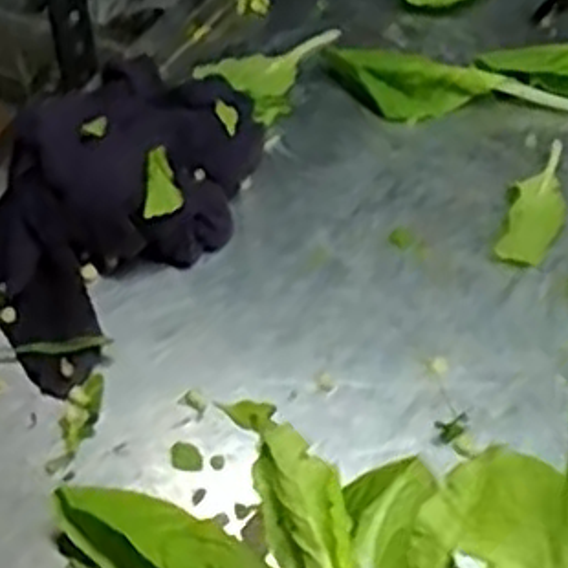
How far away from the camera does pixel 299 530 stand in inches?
15.77

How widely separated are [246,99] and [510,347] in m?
0.24

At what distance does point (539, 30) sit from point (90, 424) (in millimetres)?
448

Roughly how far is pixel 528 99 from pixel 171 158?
25.1cm

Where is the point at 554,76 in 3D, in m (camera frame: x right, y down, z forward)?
(0.189, -0.146, 0.761)

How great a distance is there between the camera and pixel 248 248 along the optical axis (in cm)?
68.3

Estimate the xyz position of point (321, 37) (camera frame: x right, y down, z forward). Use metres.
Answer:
(0.028, -0.184, 0.800)

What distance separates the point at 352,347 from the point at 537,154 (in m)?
0.20

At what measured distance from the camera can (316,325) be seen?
64.6 centimetres

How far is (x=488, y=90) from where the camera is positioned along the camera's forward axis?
74.2cm

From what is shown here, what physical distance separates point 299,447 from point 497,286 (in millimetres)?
283

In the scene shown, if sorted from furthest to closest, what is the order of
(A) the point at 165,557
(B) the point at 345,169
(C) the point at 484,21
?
(C) the point at 484,21
(B) the point at 345,169
(A) the point at 165,557

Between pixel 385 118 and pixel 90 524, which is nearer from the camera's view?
pixel 90 524

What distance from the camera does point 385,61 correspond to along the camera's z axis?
742mm

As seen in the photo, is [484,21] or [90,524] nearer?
[90,524]

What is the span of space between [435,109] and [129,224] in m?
0.24

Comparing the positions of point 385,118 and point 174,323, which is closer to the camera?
point 174,323

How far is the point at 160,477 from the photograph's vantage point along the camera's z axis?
0.59m

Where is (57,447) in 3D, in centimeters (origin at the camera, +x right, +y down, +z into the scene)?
(-12.6, 9.1, 59.5)

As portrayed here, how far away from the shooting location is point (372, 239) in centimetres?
68.7

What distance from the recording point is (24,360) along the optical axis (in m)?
0.63

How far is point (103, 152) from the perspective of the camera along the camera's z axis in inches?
26.00

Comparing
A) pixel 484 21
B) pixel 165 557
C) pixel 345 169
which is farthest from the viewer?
pixel 484 21
